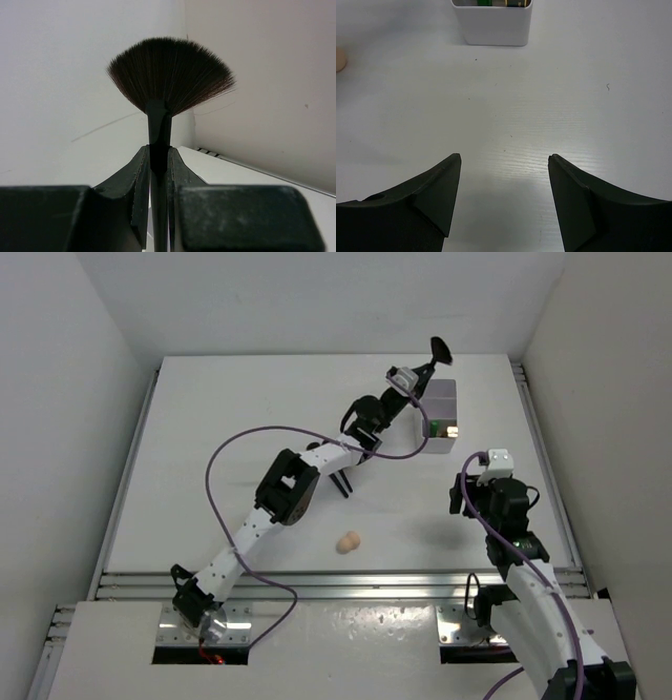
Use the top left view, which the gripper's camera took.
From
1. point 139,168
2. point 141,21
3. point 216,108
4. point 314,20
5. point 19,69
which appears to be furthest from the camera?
point 216,108

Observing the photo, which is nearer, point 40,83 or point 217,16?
point 40,83

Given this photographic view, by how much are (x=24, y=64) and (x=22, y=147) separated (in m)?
0.128

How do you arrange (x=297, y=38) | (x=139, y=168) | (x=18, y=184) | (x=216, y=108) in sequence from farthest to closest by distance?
1. (x=216, y=108)
2. (x=297, y=38)
3. (x=18, y=184)
4. (x=139, y=168)

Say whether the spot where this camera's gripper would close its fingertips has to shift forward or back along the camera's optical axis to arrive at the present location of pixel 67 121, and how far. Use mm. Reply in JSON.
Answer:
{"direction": "forward", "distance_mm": 212}

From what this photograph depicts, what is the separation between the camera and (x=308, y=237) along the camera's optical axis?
0.029 metres

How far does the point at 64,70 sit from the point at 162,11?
0.884ft

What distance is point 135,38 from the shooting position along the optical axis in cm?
43.3

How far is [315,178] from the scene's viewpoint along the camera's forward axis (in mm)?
440

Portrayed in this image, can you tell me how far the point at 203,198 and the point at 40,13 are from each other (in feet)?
1.265

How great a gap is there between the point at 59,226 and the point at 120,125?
1.376 ft

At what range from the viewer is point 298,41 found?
379 mm

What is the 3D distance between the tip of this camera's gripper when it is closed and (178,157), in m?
0.030

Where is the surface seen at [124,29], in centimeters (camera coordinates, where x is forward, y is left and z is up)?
(41.1, 9.1, 19.4)

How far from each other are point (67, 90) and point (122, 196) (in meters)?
0.346

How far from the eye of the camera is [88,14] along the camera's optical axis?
1.171 ft

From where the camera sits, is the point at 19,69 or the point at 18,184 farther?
the point at 18,184

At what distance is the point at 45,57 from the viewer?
0.322m

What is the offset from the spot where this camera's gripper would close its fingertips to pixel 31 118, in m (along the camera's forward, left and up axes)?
(0.172, 0.212, 0.030)

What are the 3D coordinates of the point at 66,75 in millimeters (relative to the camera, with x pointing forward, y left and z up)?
(348, 176, 86)

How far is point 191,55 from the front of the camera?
0.426 ft

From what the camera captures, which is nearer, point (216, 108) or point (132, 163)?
point (132, 163)

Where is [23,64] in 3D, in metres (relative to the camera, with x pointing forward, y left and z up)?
(0.303, 0.218, 0.092)

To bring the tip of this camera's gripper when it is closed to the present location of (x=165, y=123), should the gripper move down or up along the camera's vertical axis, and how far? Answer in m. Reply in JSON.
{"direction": "up", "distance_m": 0.020}

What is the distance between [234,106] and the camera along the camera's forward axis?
512mm

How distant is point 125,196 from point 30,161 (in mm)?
343

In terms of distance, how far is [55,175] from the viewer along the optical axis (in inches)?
14.19
